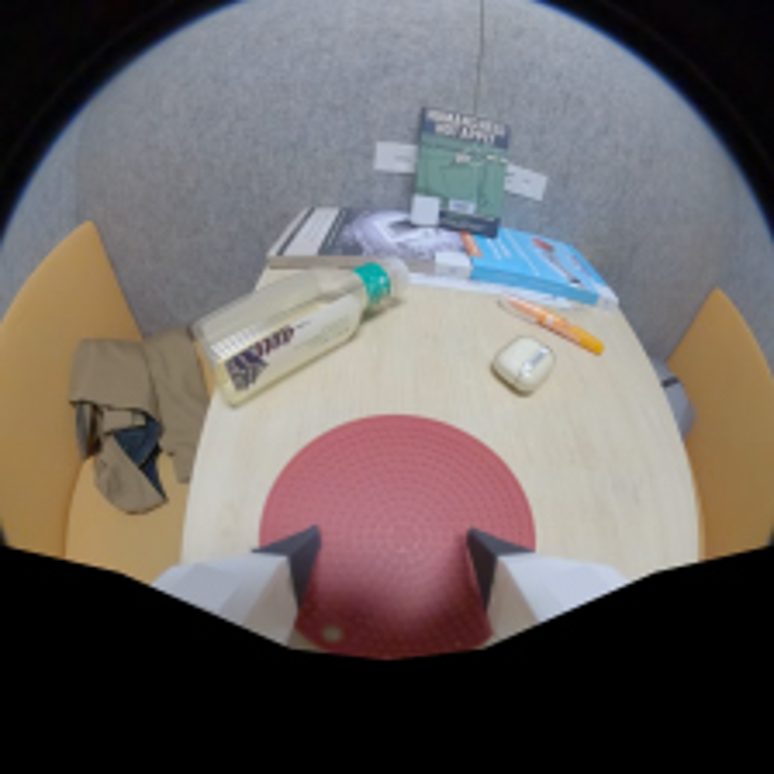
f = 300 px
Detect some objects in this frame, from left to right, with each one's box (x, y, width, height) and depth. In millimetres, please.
- clear plastic bottle: [194, 259, 214, 145]; 188 mm
- red round mat: [259, 415, 277, 245]; 178 mm
- green book: [411, 107, 100, 131]; 335 mm
- blue book: [466, 228, 153, 80]; 373 mm
- white earbud case: [494, 339, 62, 55]; 232 mm
- orange marker: [501, 294, 104, 62]; 312 mm

